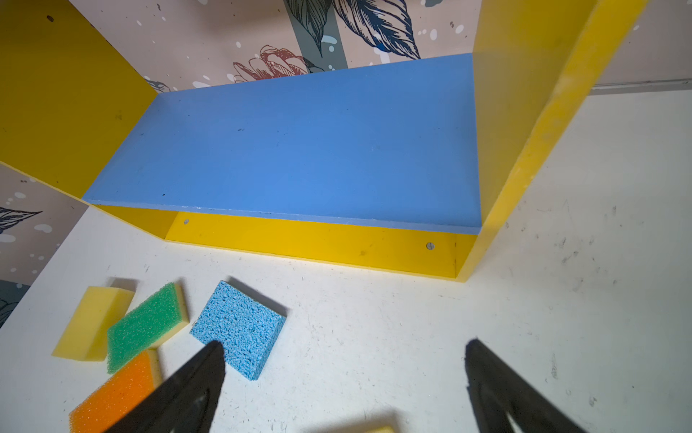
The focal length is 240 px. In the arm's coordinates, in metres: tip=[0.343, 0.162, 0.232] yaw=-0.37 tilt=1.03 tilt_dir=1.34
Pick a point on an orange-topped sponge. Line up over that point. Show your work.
Orange-topped sponge: at (135, 379)
Going straight down, the gripper lands at: (388, 364)
Offset right in the image ≈ -0.338 m
Offset up in the image ≈ -0.011 m
Image right, in the arm's axes = (cos(yaw), sin(yaw)) = (cos(-0.37), sin(-0.37)) = (0.932, -0.362)
Image up, in the arm's axes = (-sin(yaw), cos(yaw)) = (0.362, 0.932)
Move = offset right × image right + offset up × image up = -0.338 × (0.932, -0.362) + (-0.011) × (0.362, 0.932) = (-0.319, 0.112) m
New position = tip + move = (0.343, 0.162) + (-0.319, 0.112) = (0.024, 0.274) m
Length of the move = √((-0.319)² + 0.112²) = 0.338 m
Already lined up (within 0.02 m)? 0.338 ≥ 0.02, so no
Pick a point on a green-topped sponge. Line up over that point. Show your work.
Green-topped sponge: at (157, 319)
Going straight down, the gripper lands at: (388, 364)
Offset right in the image ≈ -0.334 m
Offset up in the image ≈ 0.059 m
Image right, in the arm's axes = (cos(yaw), sin(yaw)) = (cos(-0.37), sin(-0.37)) = (0.932, -0.362)
Image up, in the arm's axes = (-sin(yaw), cos(yaw)) = (0.362, 0.932)
Move = offset right × image right + offset up × image up = -0.334 × (0.932, -0.362) + 0.059 × (0.362, 0.932) = (-0.290, 0.176) m
New position = tip + move = (0.343, 0.162) + (-0.290, 0.176) = (0.053, 0.338) m
Length of the move = √((-0.290)² + 0.176²) = 0.339 m
Already lined up (within 0.02 m)? 0.339 ≥ 0.02, so no
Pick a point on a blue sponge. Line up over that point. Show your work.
Blue sponge: at (236, 322)
Going straight down, the gripper lands at: (388, 364)
Offset right in the image ≈ -0.200 m
Offset up in the image ≈ 0.050 m
Image right, in the arm's axes = (cos(yaw), sin(yaw)) = (cos(-0.37), sin(-0.37)) = (0.932, -0.362)
Image up, in the arm's axes = (-sin(yaw), cos(yaw)) = (0.362, 0.932)
Move = offset right × image right + offset up × image up = -0.200 × (0.932, -0.362) + 0.050 × (0.362, 0.932) = (-0.168, 0.119) m
New position = tip + move = (0.343, 0.162) + (-0.168, 0.119) = (0.175, 0.281) m
Length of the move = √((-0.168)² + 0.119²) = 0.206 m
Already lined up (within 0.02 m)? 0.206 ≥ 0.02, so no
